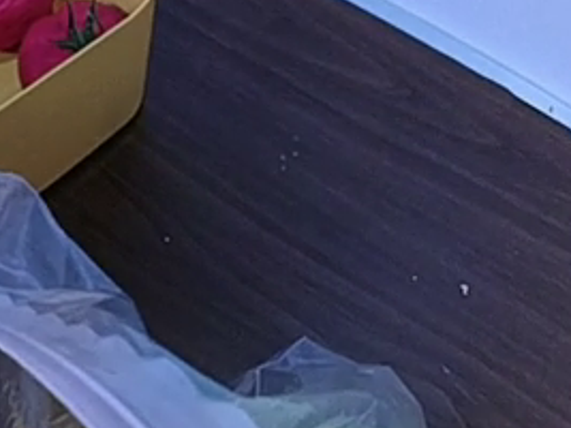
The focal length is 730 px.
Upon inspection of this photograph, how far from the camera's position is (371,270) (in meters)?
0.43

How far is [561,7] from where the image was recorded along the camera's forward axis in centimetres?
47.0

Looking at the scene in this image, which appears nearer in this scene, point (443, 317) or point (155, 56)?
point (443, 317)

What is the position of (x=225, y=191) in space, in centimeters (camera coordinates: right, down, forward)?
(-3.7, -1.4, 44.5)

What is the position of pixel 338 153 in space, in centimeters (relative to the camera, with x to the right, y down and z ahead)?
(3.5, -3.9, 47.0)

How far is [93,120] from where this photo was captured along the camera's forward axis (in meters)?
0.40

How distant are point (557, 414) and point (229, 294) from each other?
0.684 ft

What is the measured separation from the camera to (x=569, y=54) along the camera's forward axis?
494 mm

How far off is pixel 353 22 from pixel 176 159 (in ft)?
0.58

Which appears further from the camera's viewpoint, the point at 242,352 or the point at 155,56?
the point at 155,56

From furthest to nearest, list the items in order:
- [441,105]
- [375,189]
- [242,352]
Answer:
1. [441,105]
2. [375,189]
3. [242,352]

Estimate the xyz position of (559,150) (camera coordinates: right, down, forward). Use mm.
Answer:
(196, -43, 495)

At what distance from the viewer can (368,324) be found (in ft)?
1.37

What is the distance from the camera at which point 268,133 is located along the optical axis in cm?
46.9

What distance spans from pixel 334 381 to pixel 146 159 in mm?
180

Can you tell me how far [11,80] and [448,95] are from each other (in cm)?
30.3

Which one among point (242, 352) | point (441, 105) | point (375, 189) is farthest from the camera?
point (441, 105)

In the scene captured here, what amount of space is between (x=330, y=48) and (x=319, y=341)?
21.7 cm

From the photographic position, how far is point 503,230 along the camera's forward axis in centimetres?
45.8

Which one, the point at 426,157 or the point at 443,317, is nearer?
the point at 443,317

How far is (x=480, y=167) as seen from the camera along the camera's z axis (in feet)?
1.57

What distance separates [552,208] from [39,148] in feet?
1.08

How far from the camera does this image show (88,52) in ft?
1.11
